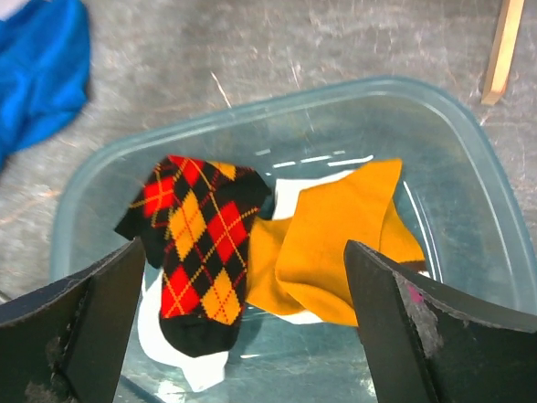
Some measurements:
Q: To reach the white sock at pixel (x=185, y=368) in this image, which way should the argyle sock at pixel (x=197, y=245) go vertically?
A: down
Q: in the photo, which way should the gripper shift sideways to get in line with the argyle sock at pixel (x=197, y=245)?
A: left
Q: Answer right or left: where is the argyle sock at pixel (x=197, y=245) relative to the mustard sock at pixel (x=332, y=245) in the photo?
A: left
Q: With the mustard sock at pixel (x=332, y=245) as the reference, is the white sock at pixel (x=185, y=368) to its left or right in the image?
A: left
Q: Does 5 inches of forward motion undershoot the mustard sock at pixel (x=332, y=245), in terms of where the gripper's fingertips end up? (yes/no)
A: no
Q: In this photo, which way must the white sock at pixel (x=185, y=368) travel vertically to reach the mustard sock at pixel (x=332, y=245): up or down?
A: up
